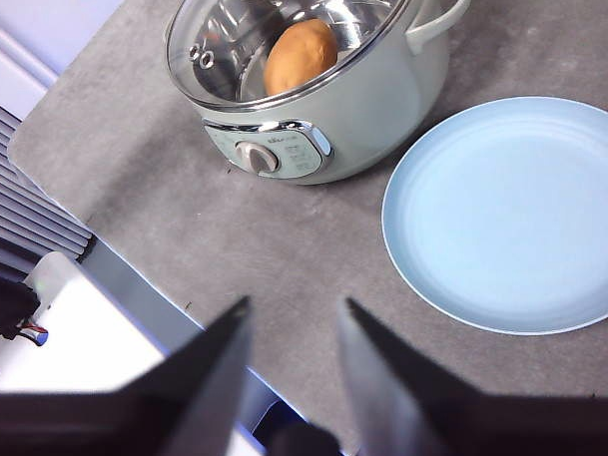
(1) what correction lines the end effector up with the potato? horizontal and vertical
Solution: 8 mm right and 67 mm up to line up with the potato.
(2) The knob at (259, 159): left or right of the hand?
Solution: Left, judging by the image.
(3) Please say if the plate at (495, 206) is on the left or right of the tool.
Solution: Right, I think.
(4) How far should I advance the hand so its fingertips are level with the potato?
Solution: That'd be 306 mm.
(5) Looking down the gripper's axis, how far ahead of the tips is the knob at (259, 159)?
Solution: 261 mm ahead.
